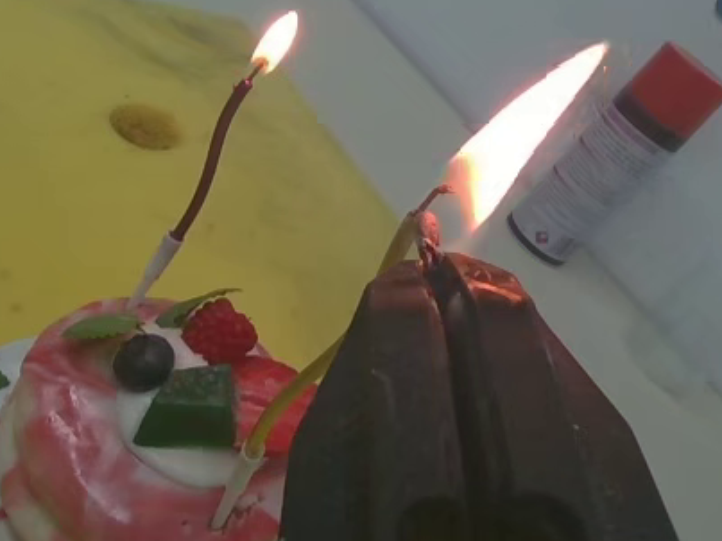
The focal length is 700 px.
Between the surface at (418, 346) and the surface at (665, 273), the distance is 591 millimetres.
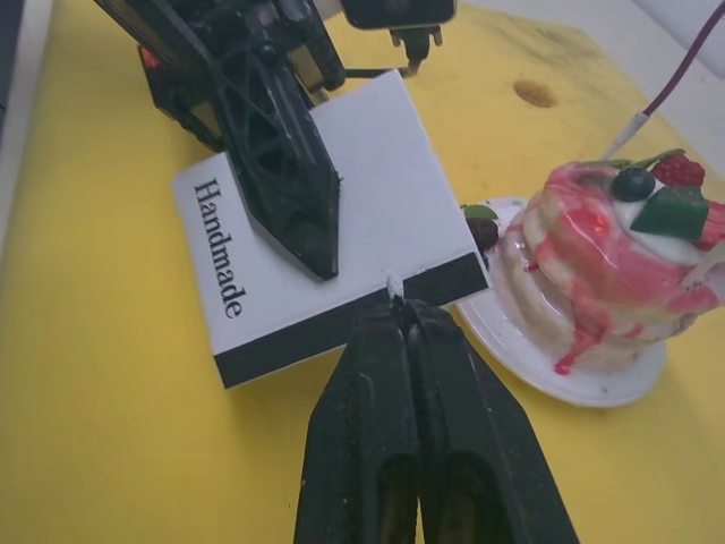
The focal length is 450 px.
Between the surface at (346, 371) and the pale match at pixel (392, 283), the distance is 48 millimetres.
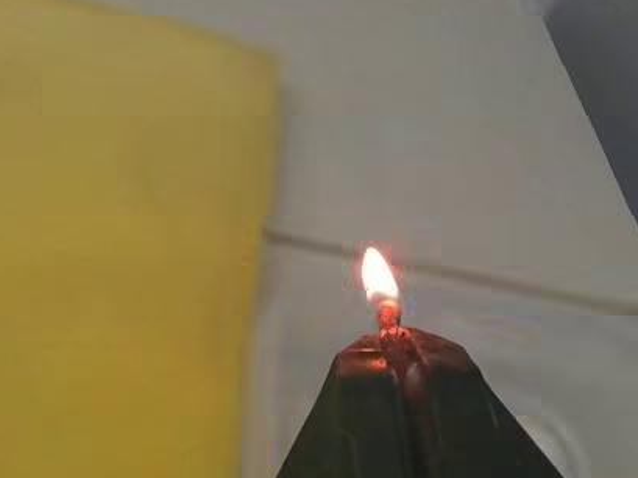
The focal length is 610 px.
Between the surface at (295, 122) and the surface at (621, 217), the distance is 220 millimetres.
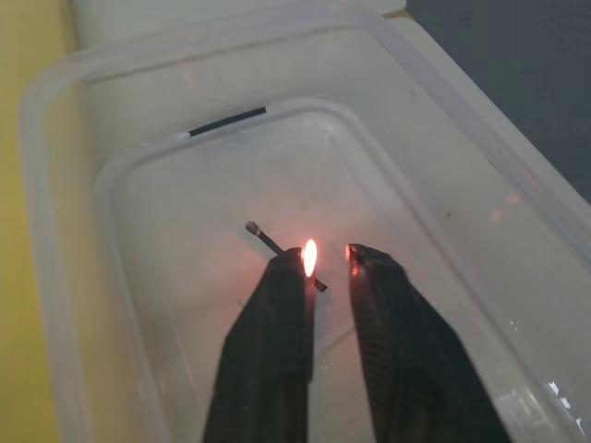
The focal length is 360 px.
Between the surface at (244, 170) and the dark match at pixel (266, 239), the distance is 38 millimetres.
